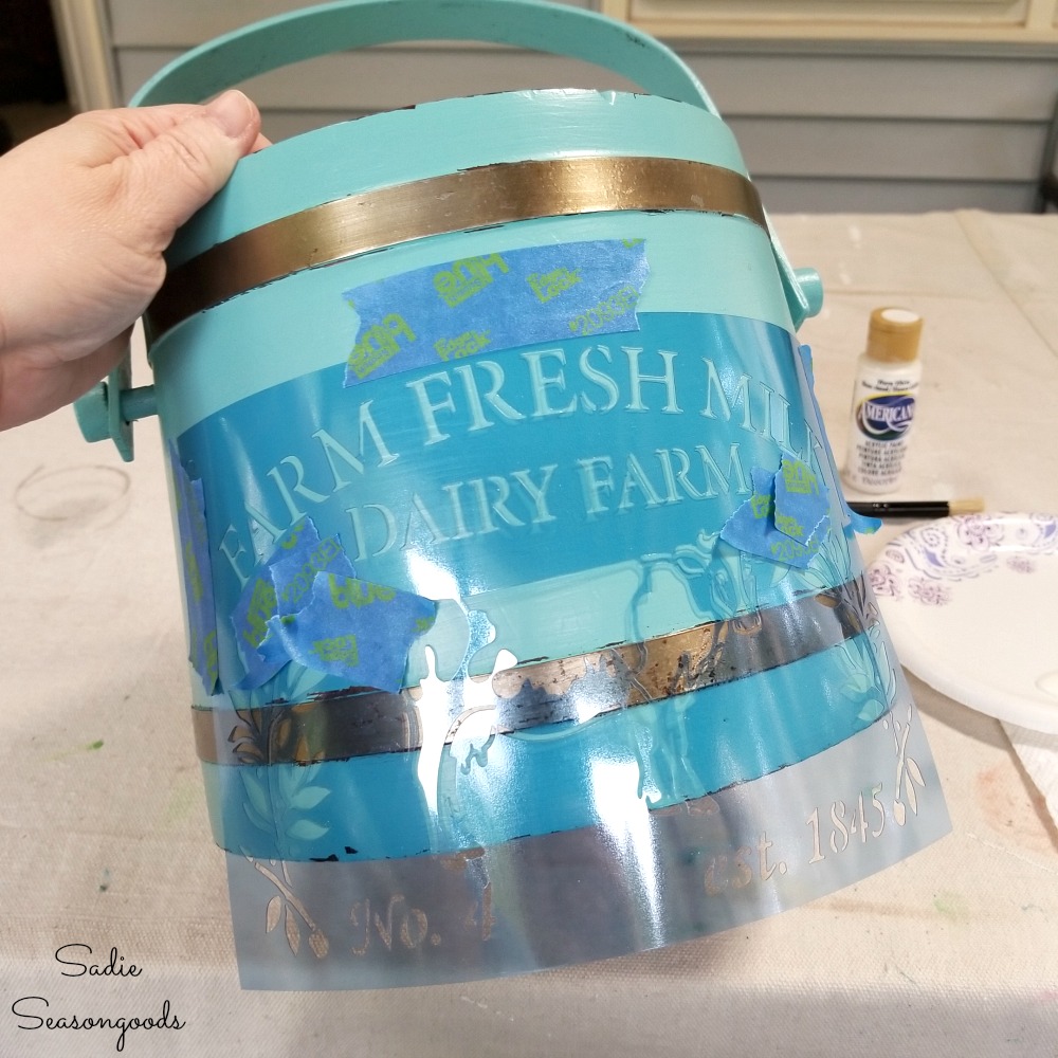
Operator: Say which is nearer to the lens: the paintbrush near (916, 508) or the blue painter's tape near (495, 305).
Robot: The blue painter's tape.
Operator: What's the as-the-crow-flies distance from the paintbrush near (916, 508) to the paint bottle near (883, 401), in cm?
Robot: 6.2 centimetres.
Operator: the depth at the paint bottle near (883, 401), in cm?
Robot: 78.0 centimetres.
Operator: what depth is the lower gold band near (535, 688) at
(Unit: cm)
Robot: 45.6 centimetres.
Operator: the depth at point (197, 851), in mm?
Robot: 593 millimetres.
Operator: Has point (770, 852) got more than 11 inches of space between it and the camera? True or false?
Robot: True.
